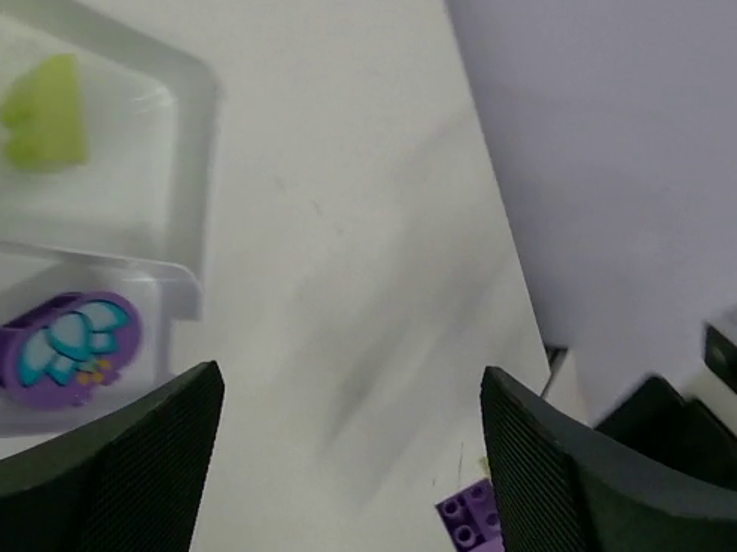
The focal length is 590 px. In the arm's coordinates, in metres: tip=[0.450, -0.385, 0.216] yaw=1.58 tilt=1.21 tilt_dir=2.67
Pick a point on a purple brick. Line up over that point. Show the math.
Purple brick: at (469, 513)
Where the gripper would land: (73, 365)
Error right in the picture ≈ 0.151 m
Error up in the picture ≈ -0.072 m
Picture right, in the arm's axes = (cos(yaw), sin(yaw)) = (cos(1.58), sin(1.58)) = (-0.009, 1.000)
Picture up, in the arm's axes = (-sin(yaw), cos(yaw)) = (-1.000, -0.009)
Move = error right · picture right + error up · picture up = 0.151 · (-0.009, 1.000) + (-0.072) · (-1.000, -0.009) = (0.071, 0.152) m
New position = tip + move = (0.450, -0.385) + (0.071, 0.152) = (0.521, -0.233) m
Length of the move = √(0.071² + 0.152²) = 0.168 m
Already lined up (within 0.02 m)? 0.168 ≥ 0.02, so no
